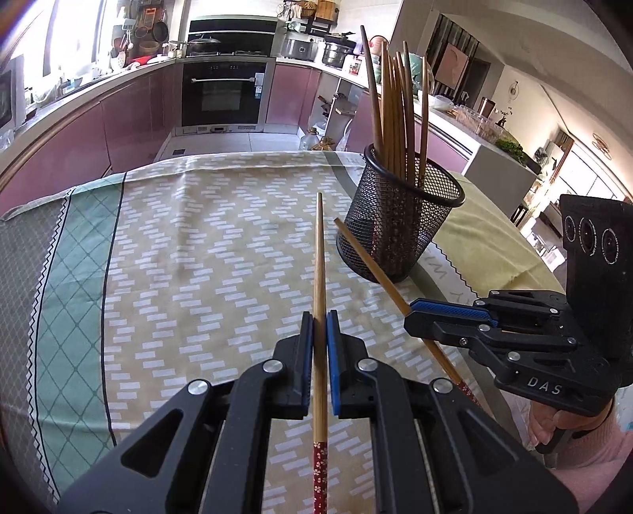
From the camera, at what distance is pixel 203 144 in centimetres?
176.9

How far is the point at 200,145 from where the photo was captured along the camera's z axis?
1.747 metres

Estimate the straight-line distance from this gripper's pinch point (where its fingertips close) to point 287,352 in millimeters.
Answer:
42

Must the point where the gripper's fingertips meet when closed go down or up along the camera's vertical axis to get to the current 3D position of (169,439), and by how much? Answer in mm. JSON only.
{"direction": "down", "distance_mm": 18}

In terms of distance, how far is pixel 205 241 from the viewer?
197 mm

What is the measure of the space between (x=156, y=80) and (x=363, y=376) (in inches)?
76.98

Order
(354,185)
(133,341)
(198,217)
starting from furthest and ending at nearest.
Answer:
(354,185), (198,217), (133,341)

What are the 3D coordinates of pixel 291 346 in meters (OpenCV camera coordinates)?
(-0.011, 0.036, 0.094)

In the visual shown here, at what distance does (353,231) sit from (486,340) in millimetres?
134

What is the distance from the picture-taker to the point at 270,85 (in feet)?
5.813

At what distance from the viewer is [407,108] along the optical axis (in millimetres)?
179

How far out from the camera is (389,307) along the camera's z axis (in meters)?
0.196

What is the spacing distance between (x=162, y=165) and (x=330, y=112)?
5.380 feet

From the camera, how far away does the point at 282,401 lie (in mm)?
66

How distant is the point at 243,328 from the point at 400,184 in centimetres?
14.1

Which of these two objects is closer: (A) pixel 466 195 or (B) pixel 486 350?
(B) pixel 486 350

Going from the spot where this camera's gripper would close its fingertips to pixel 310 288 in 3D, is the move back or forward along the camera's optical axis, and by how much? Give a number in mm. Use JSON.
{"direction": "forward", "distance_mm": 61}

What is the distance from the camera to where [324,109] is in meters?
1.668

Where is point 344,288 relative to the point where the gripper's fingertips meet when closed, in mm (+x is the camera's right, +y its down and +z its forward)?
(22, -8, 68)

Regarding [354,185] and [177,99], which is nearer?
[354,185]

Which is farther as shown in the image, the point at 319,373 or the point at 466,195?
the point at 466,195

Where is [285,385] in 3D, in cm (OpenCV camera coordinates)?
(-1.1, 4.3, 7.3)

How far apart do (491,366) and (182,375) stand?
0.570 ft

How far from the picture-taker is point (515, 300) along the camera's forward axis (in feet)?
0.423

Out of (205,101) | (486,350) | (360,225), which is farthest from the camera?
(205,101)

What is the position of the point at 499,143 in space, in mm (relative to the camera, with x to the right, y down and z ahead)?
(796, -496, 760)

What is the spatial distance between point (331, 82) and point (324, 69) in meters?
0.133
